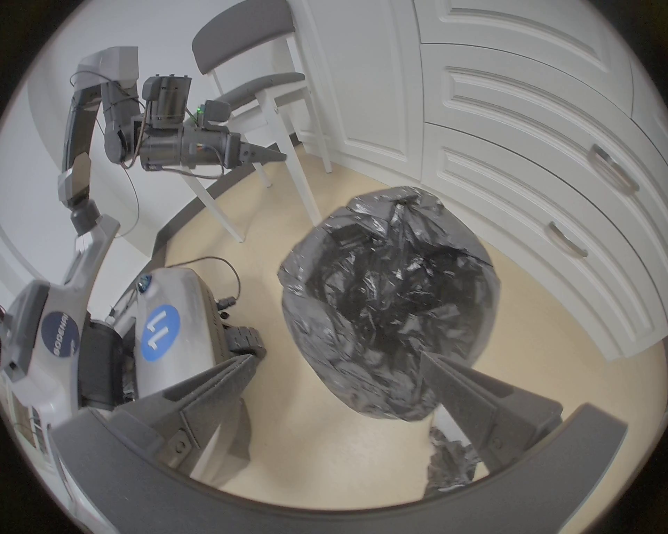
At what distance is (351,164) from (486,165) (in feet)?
1.787

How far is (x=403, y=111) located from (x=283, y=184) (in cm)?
63.5

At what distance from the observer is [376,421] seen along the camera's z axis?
0.281 meters

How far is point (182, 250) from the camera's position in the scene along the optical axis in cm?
79.0

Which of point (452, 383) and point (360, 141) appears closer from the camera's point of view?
point (452, 383)

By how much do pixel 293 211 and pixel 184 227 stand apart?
83.1cm

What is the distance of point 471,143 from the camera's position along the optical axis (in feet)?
0.900

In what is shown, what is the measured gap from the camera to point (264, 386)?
0.361m

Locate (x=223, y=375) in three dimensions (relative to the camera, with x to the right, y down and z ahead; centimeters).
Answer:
(-4.8, 4.7, 6.4)

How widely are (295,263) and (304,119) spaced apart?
0.881 metres

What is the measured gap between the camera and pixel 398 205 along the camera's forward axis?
20.8cm

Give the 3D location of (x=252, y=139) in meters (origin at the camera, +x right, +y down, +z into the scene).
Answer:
(-0.511, -0.797, 0.920)

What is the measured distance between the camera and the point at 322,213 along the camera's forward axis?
634mm

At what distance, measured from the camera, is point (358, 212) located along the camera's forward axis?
0.714ft

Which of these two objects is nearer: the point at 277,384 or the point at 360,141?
the point at 277,384

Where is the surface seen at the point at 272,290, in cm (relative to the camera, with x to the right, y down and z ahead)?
(-17.8, 6.7, 50.7)

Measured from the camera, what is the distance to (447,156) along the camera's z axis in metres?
0.347

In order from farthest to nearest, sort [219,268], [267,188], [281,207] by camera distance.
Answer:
[267,188], [281,207], [219,268]

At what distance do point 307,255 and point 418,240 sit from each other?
0.127m

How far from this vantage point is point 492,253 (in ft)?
1.280

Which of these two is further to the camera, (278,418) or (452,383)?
(278,418)

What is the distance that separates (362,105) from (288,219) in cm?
46.6

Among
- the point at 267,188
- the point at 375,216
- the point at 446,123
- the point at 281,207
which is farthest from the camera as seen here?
the point at 267,188
